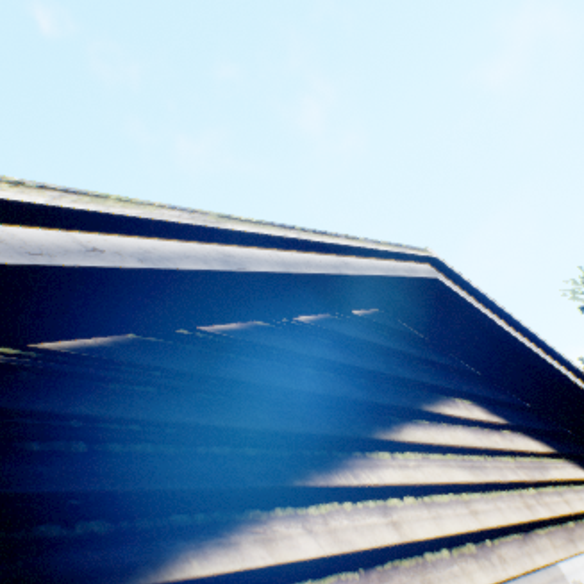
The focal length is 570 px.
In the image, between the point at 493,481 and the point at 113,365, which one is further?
the point at 493,481

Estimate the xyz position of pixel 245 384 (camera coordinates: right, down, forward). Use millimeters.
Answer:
(-204, 434, 2614)

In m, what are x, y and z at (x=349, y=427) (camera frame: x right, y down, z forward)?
(0.31, 0.72, 2.95)

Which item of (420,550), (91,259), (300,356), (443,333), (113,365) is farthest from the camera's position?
(443,333)

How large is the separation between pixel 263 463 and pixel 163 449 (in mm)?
463

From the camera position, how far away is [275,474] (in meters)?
2.31

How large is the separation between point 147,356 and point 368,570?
125cm

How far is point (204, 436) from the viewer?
2200mm

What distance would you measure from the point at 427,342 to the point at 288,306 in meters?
2.00

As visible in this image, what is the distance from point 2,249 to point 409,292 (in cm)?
347

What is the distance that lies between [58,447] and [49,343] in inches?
16.5

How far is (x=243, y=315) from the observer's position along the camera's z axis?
2.91 meters

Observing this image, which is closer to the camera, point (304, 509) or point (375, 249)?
point (304, 509)

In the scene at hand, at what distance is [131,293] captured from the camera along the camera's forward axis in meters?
2.10

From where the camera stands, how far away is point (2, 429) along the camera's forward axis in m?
1.69

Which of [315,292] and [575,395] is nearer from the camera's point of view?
[315,292]

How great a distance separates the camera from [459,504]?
3153 millimetres

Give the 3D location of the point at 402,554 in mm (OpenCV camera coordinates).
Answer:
(504, 1195, 2478)

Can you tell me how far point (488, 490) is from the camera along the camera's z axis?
3.54m

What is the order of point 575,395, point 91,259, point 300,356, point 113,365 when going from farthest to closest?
point 575,395, point 300,356, point 113,365, point 91,259

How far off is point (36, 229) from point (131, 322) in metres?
0.76

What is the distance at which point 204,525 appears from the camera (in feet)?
6.22

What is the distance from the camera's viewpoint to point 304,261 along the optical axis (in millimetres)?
2676
